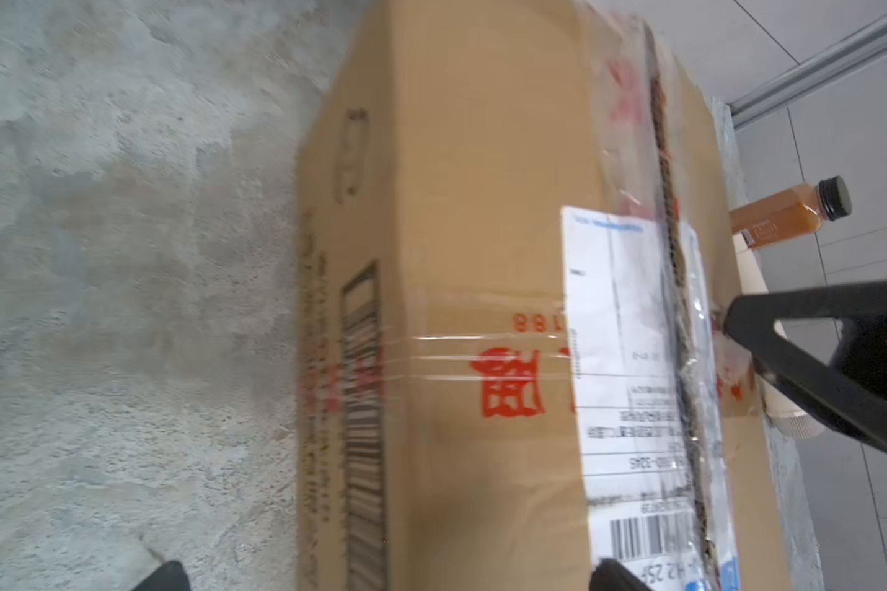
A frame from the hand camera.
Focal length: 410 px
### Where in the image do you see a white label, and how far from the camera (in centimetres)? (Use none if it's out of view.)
<624, 360>, 14 centimeters

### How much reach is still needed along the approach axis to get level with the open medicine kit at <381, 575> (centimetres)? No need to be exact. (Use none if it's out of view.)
none

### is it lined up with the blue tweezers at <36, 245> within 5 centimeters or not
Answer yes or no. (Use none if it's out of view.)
none

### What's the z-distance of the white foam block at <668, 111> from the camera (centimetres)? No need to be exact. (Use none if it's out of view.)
none

